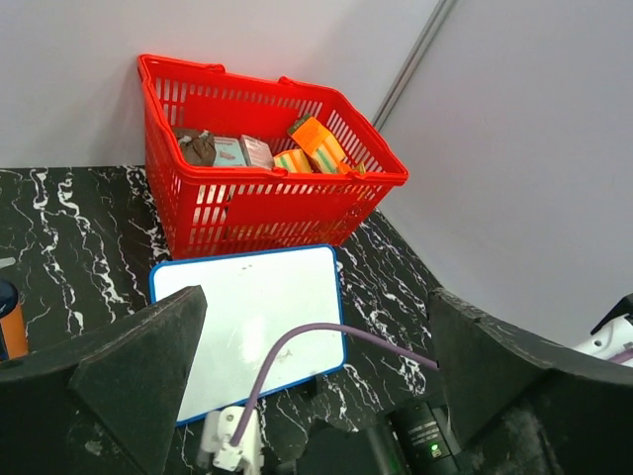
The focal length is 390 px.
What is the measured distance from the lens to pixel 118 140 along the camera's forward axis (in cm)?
75.0

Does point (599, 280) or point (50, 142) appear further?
point (599, 280)

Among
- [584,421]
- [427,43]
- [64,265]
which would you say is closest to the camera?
[584,421]

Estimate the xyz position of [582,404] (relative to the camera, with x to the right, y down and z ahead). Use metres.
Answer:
(0.046, 0.028, 0.066)

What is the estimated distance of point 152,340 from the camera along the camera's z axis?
0.10m

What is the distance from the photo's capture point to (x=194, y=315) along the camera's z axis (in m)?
0.13

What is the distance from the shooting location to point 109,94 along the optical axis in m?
0.68

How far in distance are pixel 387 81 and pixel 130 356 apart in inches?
41.96

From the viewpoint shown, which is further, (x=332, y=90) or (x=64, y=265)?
(x=332, y=90)

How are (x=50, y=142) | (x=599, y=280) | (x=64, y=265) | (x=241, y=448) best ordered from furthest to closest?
(x=599, y=280) → (x=50, y=142) → (x=64, y=265) → (x=241, y=448)

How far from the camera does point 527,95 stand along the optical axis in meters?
0.81

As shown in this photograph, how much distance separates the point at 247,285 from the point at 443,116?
69.1 centimetres

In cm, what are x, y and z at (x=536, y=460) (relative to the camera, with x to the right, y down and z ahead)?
(4.6, 4.6, 8.0)

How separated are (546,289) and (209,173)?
0.75 m

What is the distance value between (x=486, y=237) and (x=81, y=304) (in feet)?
2.75

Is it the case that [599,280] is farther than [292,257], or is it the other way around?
[599,280]

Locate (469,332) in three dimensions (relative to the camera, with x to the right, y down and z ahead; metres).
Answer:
(0.043, 0.026, 0.109)

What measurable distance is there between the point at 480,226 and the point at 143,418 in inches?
37.07

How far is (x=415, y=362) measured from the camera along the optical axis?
0.76m

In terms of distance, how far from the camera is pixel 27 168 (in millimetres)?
690

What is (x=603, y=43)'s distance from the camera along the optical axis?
70.5 centimetres

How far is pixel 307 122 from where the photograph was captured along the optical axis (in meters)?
0.86

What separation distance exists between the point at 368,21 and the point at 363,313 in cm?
63.8
